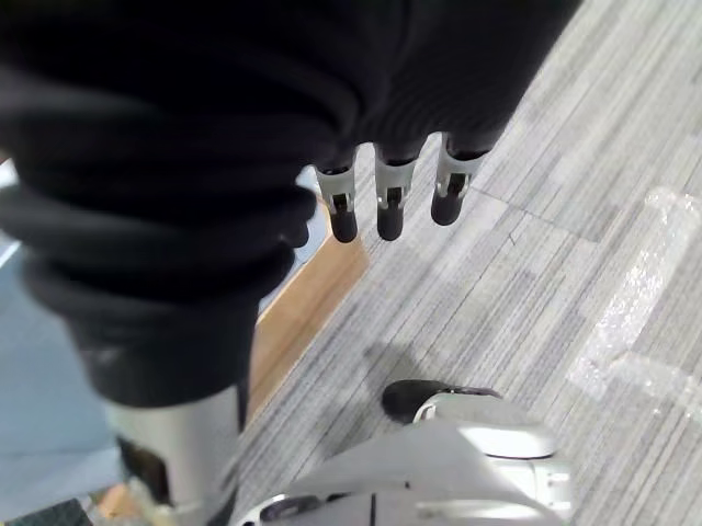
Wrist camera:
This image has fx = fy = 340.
Question: Not the pixel distance, the real one: how far is the point at (x=423, y=509) from the point at (x=472, y=52)?
Answer: ~16.1 cm

Question: Camera distance of the point at (x=423, y=509)?
Answer: ~14.5 cm

Question: Depth to the point at (x=612, y=466), please.
Answer: ~44.8 cm

Question: If you measured from the camera, how much farther would the point at (x=548, y=344) be than the point at (x=421, y=118)?
Answer: ~41.7 cm

Question: Find the depth of the point at (x=472, y=52).
Answer: ~6.8 cm

Question: Depth reading at the point at (x=454, y=80)?
Answer: ~7.5 cm

